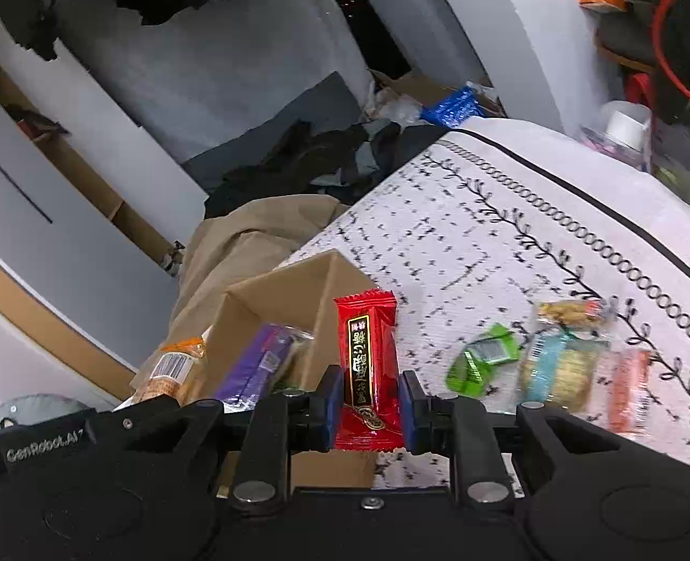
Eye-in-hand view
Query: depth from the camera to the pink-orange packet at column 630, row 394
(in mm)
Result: 179
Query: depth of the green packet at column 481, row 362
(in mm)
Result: 252
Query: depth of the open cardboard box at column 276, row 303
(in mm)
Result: 388
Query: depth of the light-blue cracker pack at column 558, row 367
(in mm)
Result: 218
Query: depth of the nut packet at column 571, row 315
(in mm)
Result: 238
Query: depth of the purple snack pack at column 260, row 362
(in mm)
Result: 359
